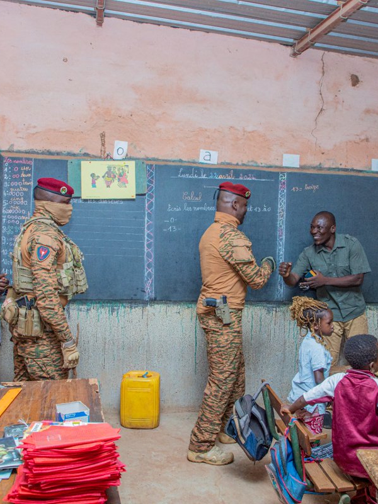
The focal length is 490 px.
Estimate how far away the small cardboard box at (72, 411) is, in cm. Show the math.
Edges: (55, 411), (89, 411)
Actual span ≈ 16.1 cm
Apparent span = 89 - 55 = 34 px
Distance from the camera = focal length · actual span / apparent span = 490 · 16.1 / 34 = 232.0 cm
